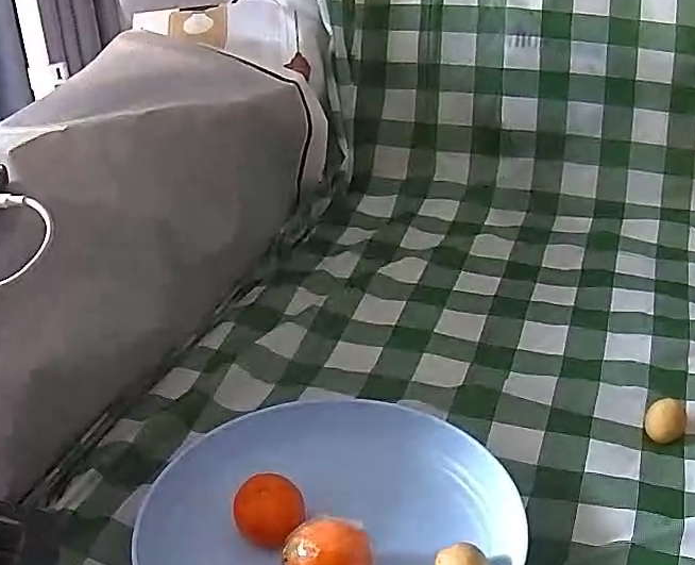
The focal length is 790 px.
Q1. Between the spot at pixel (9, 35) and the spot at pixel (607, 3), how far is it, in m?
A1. About 0.699 meters apart.

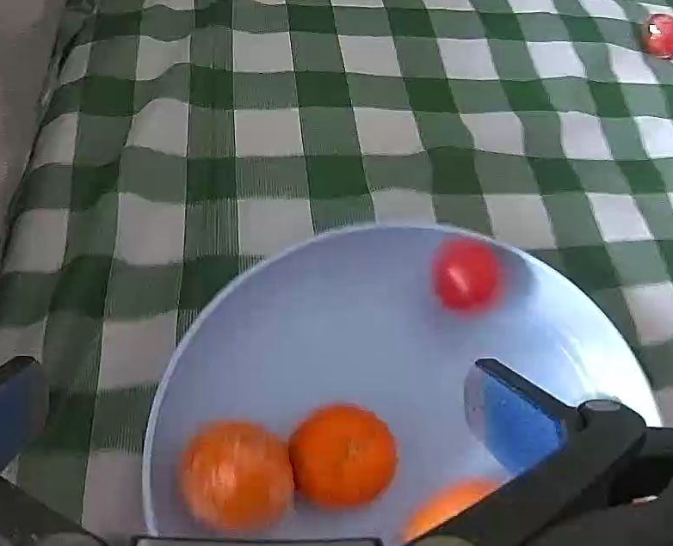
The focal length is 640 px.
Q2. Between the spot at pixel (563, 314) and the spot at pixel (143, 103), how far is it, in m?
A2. About 0.225 meters apart.

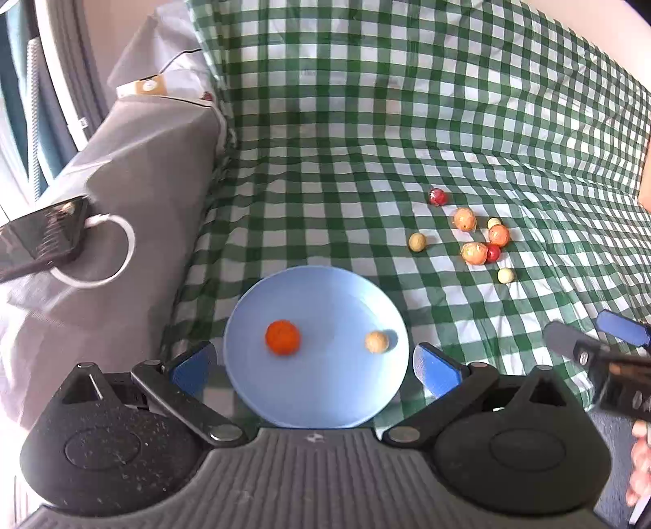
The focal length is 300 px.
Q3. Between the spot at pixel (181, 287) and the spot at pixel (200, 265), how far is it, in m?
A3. About 0.044 meters apart.

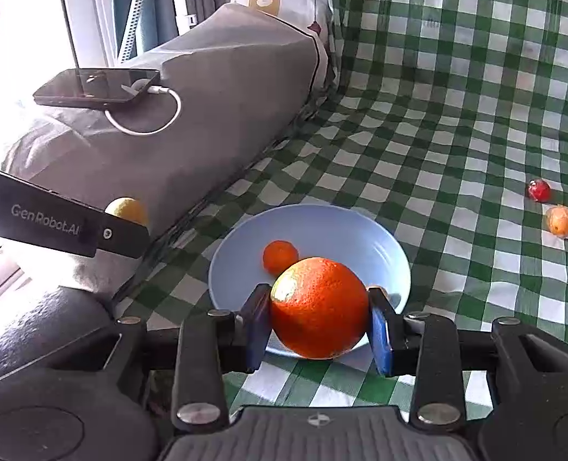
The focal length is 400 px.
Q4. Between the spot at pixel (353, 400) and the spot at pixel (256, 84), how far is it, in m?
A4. About 0.420 meters apart.

